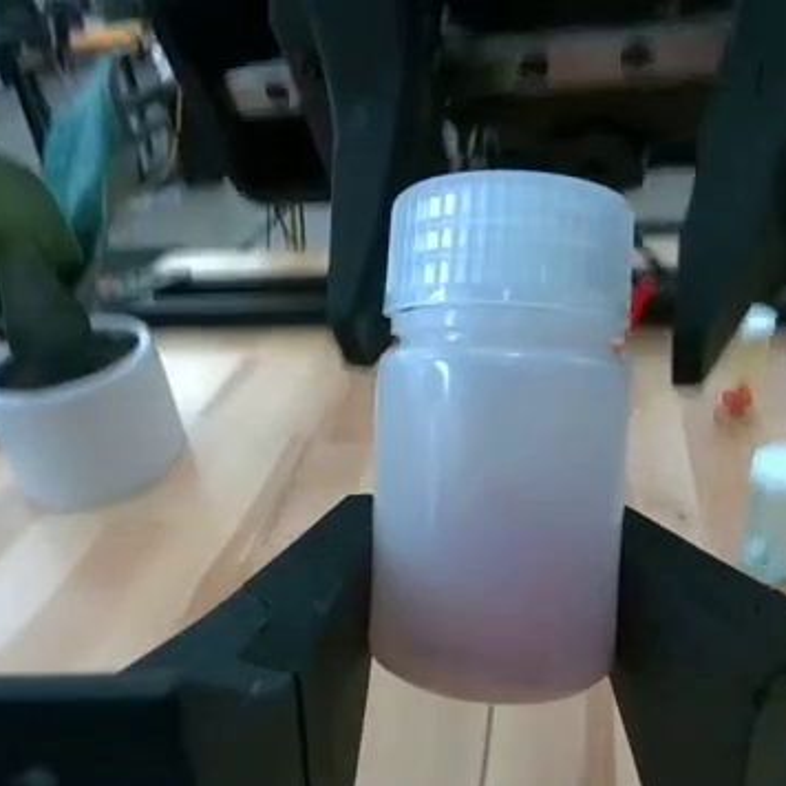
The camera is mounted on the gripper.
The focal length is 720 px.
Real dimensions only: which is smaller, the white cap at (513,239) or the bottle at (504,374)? The white cap.
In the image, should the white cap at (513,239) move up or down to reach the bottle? Down.
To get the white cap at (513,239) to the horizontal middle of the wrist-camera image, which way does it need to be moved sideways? Left.
